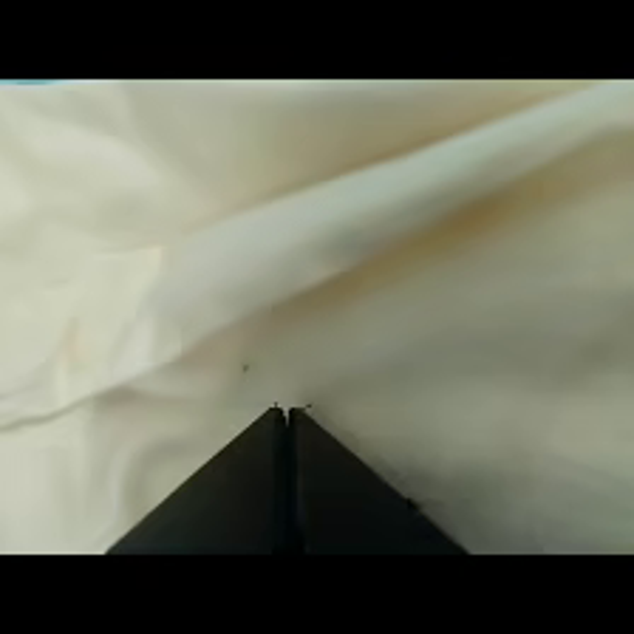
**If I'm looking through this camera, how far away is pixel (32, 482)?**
19.8 cm.

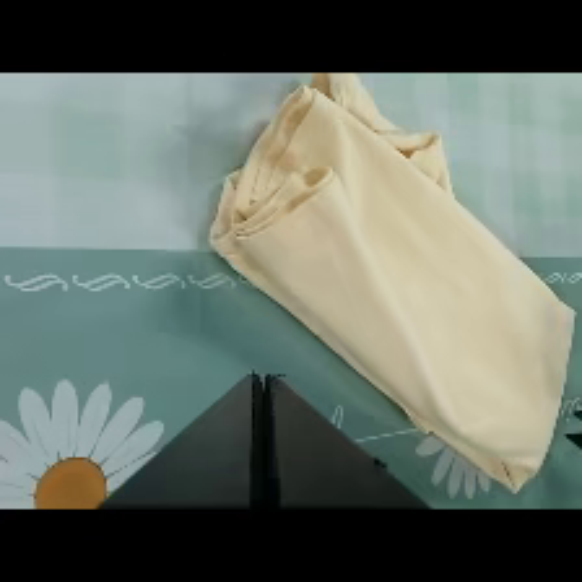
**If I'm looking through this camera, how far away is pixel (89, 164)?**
34.5 cm.

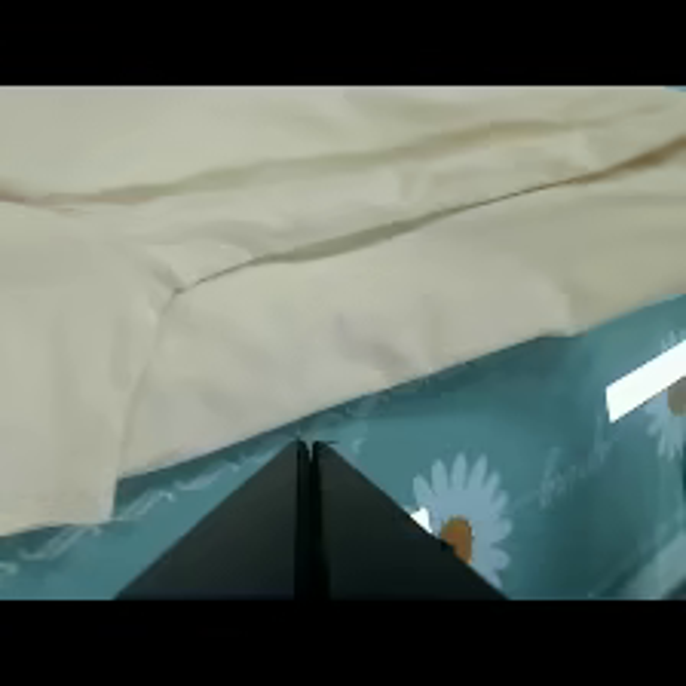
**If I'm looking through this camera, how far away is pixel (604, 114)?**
53.7 cm.

